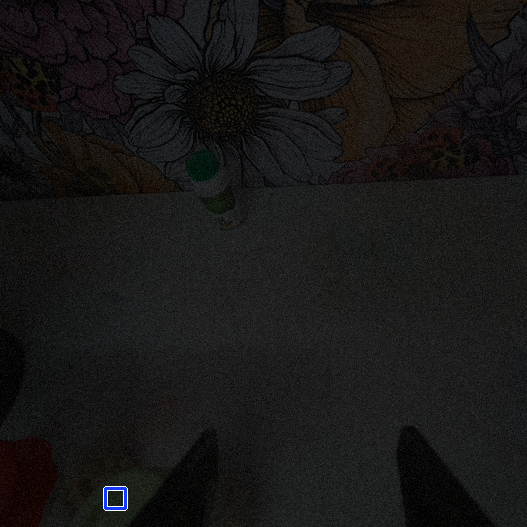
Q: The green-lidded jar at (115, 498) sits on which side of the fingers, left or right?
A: left
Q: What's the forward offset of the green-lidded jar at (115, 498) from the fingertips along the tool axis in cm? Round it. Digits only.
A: 5
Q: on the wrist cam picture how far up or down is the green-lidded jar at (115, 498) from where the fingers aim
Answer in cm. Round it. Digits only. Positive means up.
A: -12
